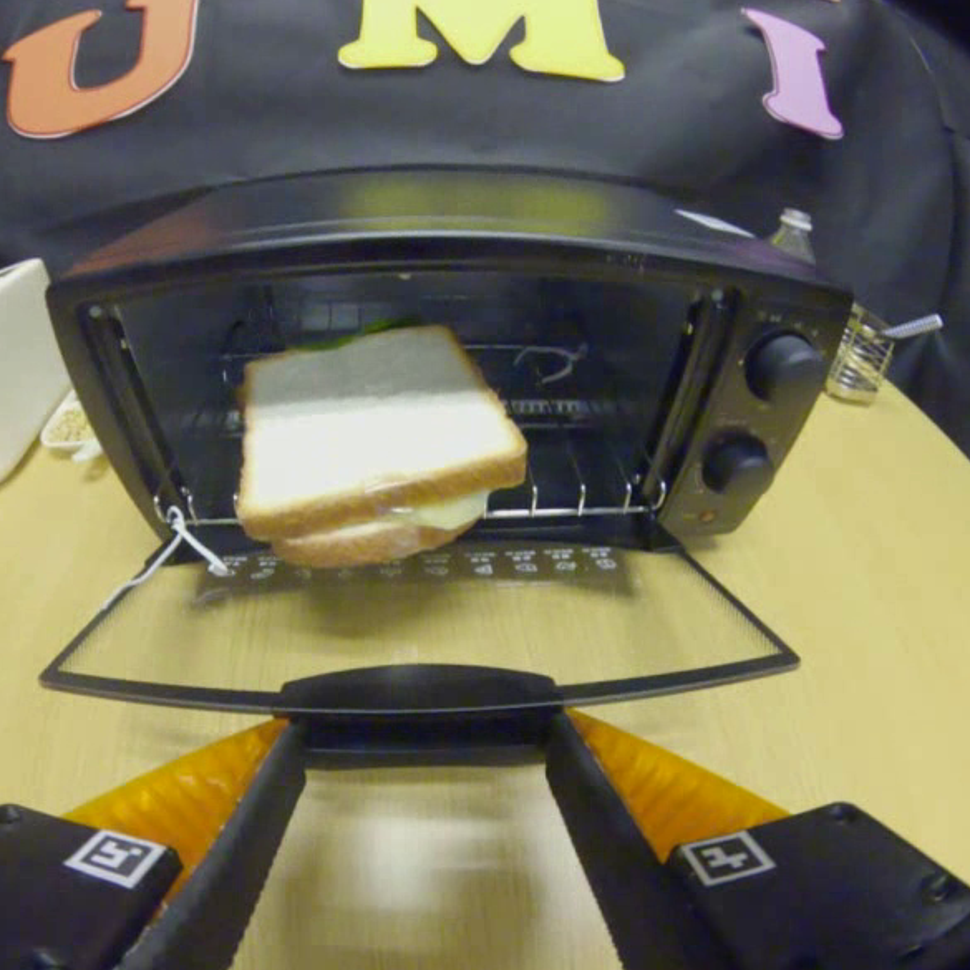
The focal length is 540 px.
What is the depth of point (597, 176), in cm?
50.0
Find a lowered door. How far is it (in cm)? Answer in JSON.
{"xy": [418, 639], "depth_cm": 26.1}
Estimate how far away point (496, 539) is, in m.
0.296
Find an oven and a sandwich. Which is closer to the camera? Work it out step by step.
Oven: pixel (596, 387), depth: about 32.7 cm
Sandwich: pixel (372, 445), depth: about 20.4 cm
Comparison: 20.4 < 32.7
Closer to the camera: sandwich
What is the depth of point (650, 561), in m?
0.297
